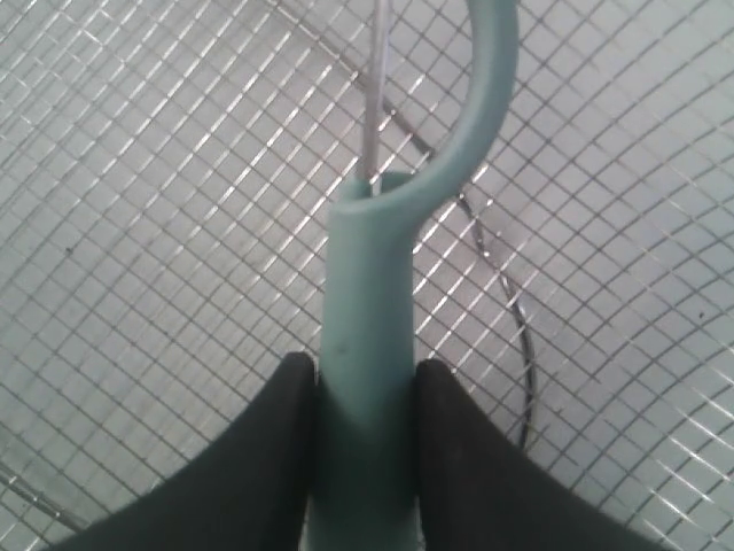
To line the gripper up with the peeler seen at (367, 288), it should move 0.001 m to the right and 0.029 m up.
